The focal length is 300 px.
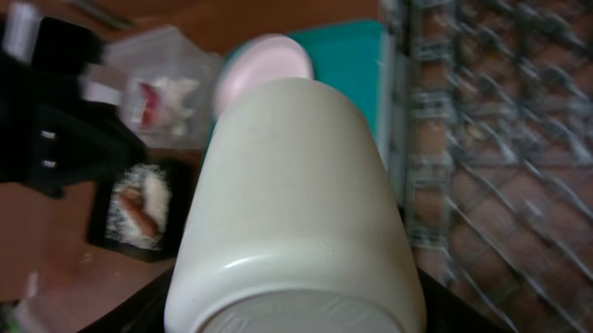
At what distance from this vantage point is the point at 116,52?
62.0 cm

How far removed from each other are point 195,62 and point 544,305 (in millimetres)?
560

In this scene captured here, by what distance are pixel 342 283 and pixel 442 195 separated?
297 mm

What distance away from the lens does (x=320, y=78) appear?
442mm

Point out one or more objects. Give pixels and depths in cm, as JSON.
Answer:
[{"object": "brown sausage stick", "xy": [137, 215], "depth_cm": 58.4}]

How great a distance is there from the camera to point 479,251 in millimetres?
293

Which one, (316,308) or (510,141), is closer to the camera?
(316,308)

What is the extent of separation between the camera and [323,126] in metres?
0.090

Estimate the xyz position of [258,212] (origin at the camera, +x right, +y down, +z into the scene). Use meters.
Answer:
(-0.008, 0.011, 0.069)

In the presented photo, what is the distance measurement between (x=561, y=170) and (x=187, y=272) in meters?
0.335

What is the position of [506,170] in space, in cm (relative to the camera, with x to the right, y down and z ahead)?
(20.8, 0.6, 29.1)

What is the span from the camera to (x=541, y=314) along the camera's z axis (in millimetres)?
258

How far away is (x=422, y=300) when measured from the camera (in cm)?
6.8

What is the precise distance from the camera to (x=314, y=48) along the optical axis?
0.458 meters

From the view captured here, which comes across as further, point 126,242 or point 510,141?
point 126,242

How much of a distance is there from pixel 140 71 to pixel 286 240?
771 mm

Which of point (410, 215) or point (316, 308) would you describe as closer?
point (316, 308)

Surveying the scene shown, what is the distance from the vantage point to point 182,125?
0.569 metres
